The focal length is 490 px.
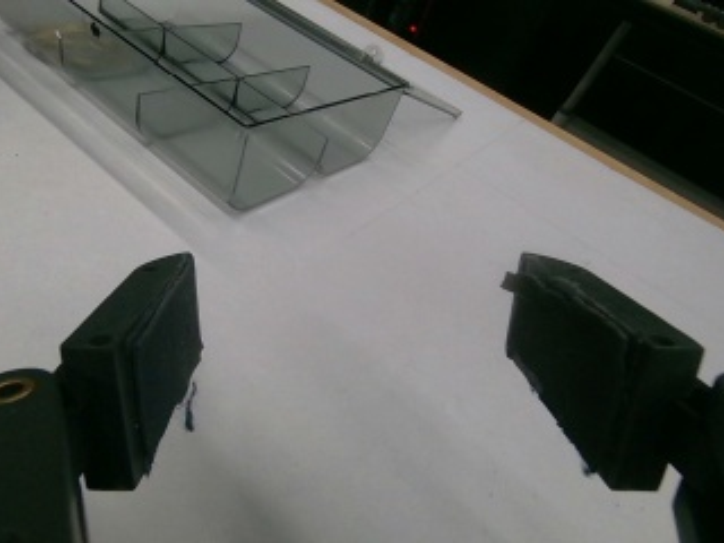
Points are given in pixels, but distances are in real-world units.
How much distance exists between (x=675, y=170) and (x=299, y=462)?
1.675 meters

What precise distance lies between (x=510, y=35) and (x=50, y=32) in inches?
63.92

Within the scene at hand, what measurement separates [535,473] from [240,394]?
0.101 m

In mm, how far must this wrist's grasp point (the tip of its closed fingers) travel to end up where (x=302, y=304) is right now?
75

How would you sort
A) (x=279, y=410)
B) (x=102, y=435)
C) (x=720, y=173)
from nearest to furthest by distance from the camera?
1. (x=102, y=435)
2. (x=279, y=410)
3. (x=720, y=173)

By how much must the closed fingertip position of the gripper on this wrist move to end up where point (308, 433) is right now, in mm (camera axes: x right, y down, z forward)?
(-14, 41, 35)

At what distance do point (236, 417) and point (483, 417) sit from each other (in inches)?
3.45

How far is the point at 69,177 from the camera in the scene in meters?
0.188

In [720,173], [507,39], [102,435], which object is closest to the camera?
[102,435]

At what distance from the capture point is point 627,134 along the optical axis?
5.001 feet

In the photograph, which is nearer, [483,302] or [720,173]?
[483,302]

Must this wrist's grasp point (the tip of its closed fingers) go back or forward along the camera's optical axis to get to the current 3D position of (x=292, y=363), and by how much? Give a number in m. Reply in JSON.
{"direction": "forward", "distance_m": 0.051}

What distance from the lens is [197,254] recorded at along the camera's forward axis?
0.183m

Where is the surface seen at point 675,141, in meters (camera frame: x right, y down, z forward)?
(0.879, -0.367, 1.470)

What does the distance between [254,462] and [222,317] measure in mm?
52

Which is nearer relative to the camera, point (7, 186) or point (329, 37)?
point (7, 186)

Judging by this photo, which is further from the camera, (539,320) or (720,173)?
(720,173)

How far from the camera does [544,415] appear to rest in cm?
19.0

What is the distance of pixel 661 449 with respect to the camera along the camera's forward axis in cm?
7.6

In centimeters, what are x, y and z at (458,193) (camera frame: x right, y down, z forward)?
(5.6, -4.6, 29.5)

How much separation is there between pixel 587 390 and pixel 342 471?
83mm

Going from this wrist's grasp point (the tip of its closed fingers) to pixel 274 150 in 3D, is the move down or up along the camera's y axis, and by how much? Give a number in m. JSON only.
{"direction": "up", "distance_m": 0.058}

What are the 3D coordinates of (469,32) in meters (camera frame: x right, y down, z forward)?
(0.368, -0.827, 1.740)

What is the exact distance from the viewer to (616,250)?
1.024 ft

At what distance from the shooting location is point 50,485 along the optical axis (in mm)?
48

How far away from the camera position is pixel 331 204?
23.9 cm

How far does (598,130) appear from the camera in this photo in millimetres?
1554
